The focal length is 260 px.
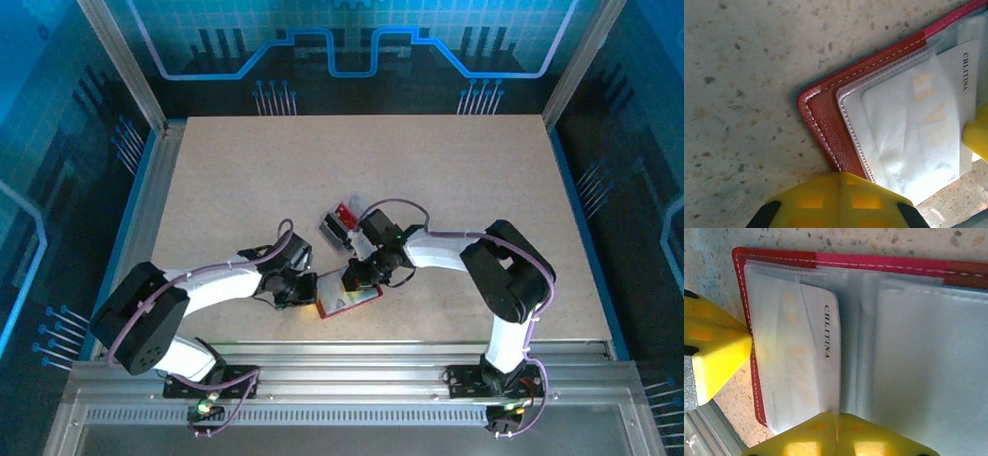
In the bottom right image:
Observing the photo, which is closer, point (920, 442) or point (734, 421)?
point (920, 442)

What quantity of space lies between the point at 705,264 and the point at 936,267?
5.69 inches

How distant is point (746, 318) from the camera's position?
0.439 feet

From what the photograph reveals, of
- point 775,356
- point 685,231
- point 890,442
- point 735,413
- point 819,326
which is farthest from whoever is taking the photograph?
point 735,413

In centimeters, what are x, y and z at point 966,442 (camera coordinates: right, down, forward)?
(3.8, 2.9, 7.4)

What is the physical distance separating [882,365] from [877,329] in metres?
0.01

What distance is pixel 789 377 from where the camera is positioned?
0.12 metres

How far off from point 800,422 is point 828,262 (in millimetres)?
75

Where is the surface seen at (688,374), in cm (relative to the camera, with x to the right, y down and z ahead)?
(-6.3, 1.4, 10.8)

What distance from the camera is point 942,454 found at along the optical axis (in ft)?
0.27

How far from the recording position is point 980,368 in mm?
65

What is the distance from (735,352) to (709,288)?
63 mm

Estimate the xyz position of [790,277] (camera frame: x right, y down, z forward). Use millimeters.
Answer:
(-18, -25, 97)

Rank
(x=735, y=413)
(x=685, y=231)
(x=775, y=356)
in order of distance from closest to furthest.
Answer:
1. (x=775, y=356)
2. (x=685, y=231)
3. (x=735, y=413)

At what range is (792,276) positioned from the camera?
0.10 metres

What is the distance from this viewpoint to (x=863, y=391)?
95 millimetres

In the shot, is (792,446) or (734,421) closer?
(792,446)

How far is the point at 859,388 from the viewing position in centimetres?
9.6

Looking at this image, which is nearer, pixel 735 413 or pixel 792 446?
pixel 792 446

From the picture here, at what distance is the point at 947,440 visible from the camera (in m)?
0.08

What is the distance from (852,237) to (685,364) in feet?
0.27

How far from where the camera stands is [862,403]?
9.7cm

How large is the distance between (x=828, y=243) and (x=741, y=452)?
20.0 cm
